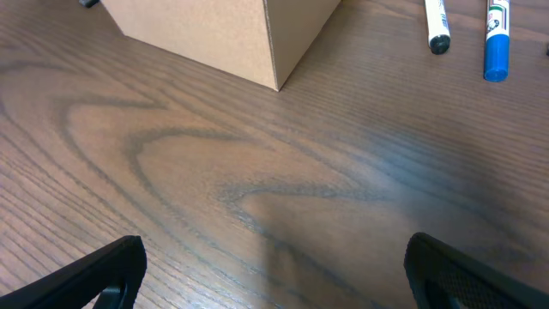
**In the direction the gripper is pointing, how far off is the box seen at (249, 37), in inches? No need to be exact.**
I'd say 6 in.

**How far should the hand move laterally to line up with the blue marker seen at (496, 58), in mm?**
Roughly 173 mm to the right.

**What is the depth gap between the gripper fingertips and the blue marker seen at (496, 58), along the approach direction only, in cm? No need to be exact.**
Around 15 cm forward.

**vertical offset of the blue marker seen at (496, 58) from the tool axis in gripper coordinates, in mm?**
Shift 49 mm up.

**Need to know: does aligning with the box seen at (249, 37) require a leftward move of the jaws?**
yes

